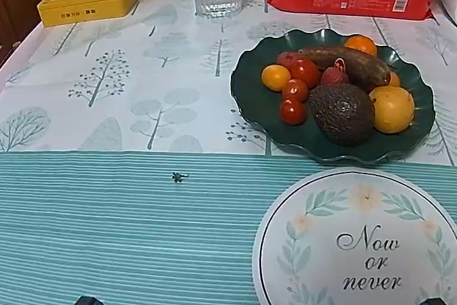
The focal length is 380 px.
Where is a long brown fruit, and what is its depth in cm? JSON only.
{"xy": [344, 64], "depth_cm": 41.7}
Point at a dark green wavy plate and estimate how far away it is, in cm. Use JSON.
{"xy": [253, 101], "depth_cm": 41.2}
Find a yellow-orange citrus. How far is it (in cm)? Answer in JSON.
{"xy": [391, 109], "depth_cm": 36.6}
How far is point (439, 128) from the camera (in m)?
0.42
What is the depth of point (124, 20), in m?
0.57
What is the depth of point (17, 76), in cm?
48.9
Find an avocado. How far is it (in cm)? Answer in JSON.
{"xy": [341, 113], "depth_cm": 35.0}
